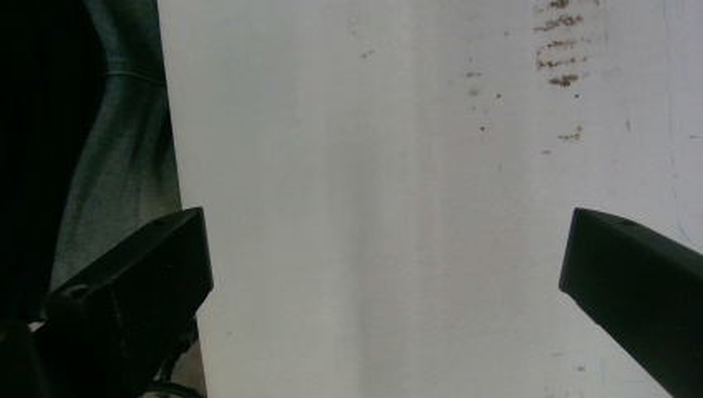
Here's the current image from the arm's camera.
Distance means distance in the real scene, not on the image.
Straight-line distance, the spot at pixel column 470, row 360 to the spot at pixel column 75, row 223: 324 mm.
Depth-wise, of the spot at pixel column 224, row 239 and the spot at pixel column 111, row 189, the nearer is the spot at pixel column 224, row 239.
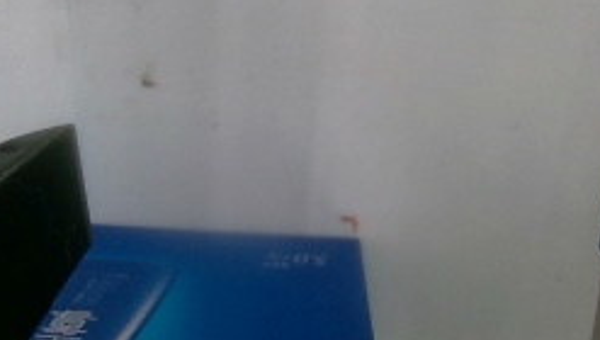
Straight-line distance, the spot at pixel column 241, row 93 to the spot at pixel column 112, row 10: 80 mm.
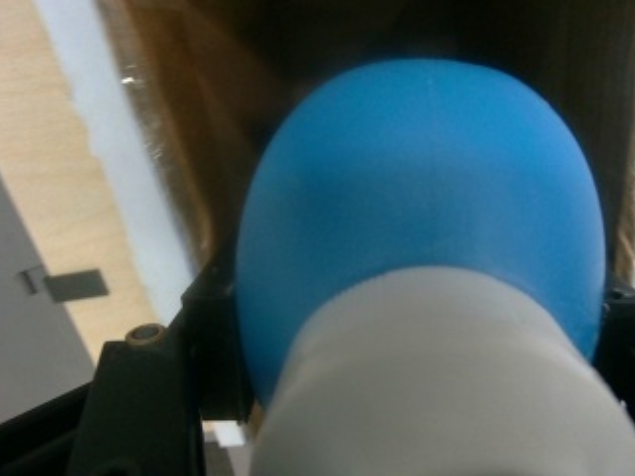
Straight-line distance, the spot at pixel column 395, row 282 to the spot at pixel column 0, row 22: 297 mm.
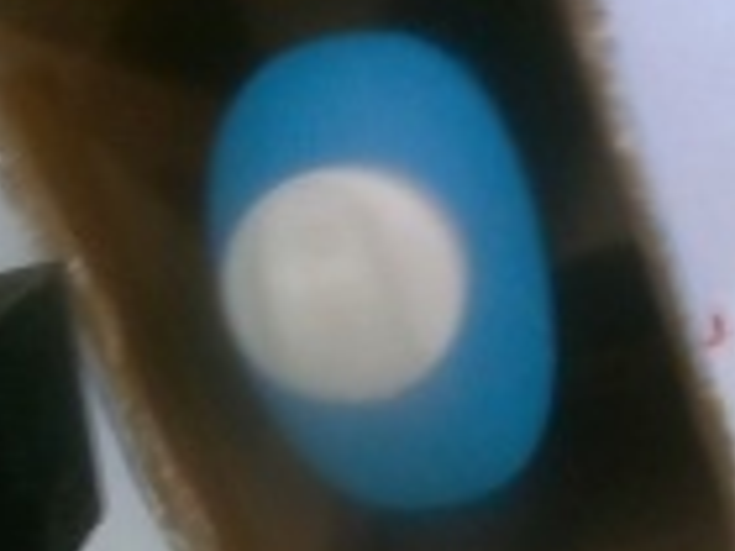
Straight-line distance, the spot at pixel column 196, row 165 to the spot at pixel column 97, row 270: 66 mm.
